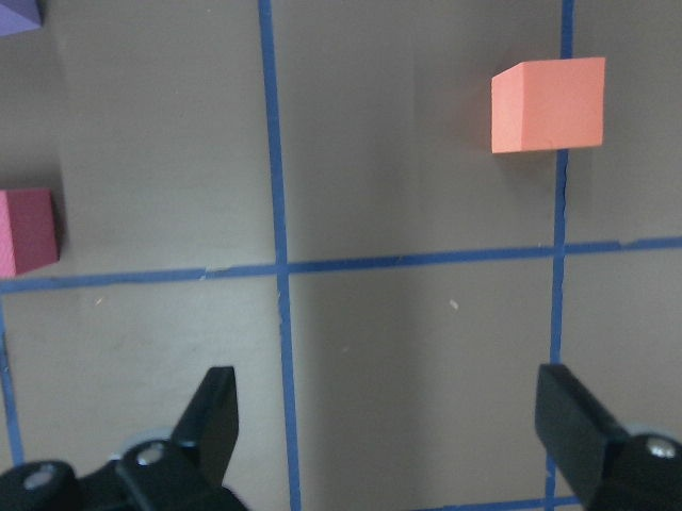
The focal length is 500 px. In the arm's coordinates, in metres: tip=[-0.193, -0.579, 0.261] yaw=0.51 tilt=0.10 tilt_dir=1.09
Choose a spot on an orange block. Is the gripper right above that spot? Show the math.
Orange block: at (548, 101)
Going straight down, the gripper lands at: (345, 252)
Gap right in the image ≈ 0.138 m
Gap up in the image ≈ 0.112 m
Image right, in the arm's axes = (cos(yaw), sin(yaw)) = (cos(0.51), sin(0.51)) = (0.873, 0.488)
Image up, in the arm's axes = (-sin(yaw), cos(yaw)) = (-0.488, 0.873)
Move = gap right × image right + gap up × image up = 0.138 × (0.873, 0.488) + 0.112 × (-0.488, 0.873) = (0.066, 0.165) m
New position = tip + move = (-0.193, -0.579) + (0.066, 0.165) = (-0.127, -0.414) m
Distance to move = √(0.066² + 0.165²) = 0.178 m
Lined up (within 0.02 m)? 0.178 ≥ 0.02, so no
